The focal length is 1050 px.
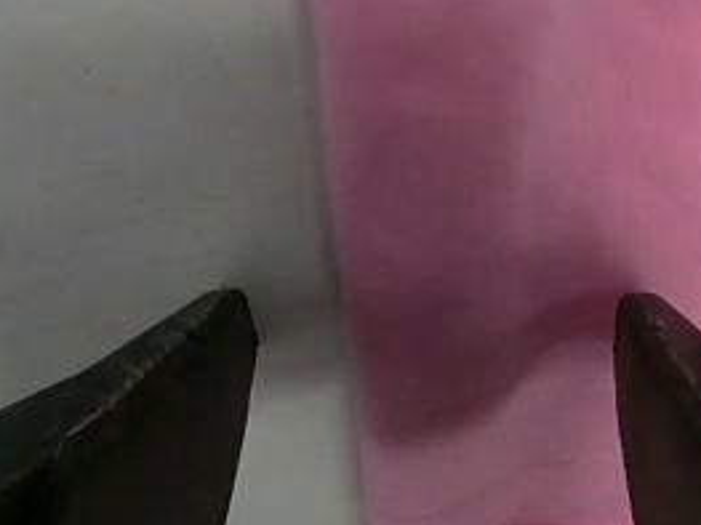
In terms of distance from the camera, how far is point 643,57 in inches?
5.36

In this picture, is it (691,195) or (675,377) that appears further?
(691,195)

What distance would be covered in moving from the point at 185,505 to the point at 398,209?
49 millimetres

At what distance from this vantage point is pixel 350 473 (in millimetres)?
176

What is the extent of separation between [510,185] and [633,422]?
38 millimetres

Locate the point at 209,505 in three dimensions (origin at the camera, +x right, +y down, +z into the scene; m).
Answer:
(-0.017, 0.030, 0.133)

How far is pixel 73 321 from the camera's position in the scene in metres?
0.15

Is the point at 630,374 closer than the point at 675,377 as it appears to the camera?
No

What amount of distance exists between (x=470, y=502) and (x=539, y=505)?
0.01m

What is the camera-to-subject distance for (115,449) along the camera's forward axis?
99 millimetres

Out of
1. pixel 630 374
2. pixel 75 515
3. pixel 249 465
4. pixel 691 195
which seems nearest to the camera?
pixel 75 515

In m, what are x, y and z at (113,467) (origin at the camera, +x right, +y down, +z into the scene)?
(-0.021, 0.018, 0.099)

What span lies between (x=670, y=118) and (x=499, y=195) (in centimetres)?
2.6

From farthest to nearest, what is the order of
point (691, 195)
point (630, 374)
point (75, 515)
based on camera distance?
point (691, 195), point (630, 374), point (75, 515)

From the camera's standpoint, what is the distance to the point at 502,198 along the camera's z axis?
0.15 metres

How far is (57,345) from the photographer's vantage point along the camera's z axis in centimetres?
15.6

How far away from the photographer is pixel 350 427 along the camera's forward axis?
0.17 m

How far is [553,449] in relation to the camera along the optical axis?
0.18 m

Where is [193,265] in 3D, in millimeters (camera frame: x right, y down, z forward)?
(-22, 0, 150)

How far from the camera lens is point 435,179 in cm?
14.4

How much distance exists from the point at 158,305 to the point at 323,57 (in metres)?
0.04

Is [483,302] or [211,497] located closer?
[211,497]
